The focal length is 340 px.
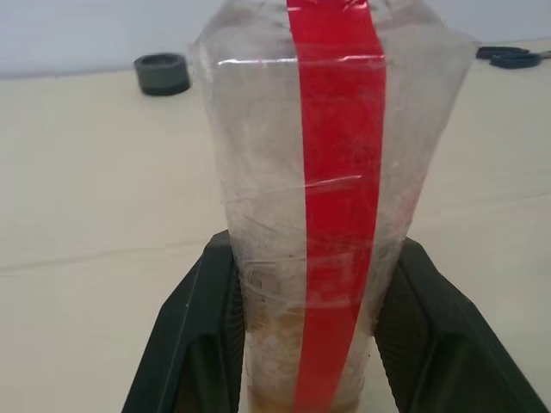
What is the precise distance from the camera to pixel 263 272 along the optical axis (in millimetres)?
66

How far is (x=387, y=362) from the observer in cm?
7.1

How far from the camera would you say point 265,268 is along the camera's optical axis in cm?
6.5

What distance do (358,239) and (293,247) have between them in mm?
12

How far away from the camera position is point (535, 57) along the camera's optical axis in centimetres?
47.8

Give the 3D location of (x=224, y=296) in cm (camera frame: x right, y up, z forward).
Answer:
(-0.9, -1.6, 6.1)

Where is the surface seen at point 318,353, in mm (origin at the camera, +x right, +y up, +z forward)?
(10, -31, 73)

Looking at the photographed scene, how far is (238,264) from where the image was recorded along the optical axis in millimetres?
71

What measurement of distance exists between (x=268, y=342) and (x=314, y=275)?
0.02 metres

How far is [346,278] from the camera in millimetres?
64

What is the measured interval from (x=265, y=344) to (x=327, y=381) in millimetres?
18

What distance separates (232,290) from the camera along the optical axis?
0.211 feet

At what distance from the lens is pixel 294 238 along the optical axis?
61 millimetres

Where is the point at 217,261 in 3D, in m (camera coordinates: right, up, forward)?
(-0.012, -0.010, 0.069)

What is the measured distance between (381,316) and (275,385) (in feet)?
0.10

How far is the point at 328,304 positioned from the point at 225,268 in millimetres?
21

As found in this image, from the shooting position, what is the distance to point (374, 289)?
68 mm
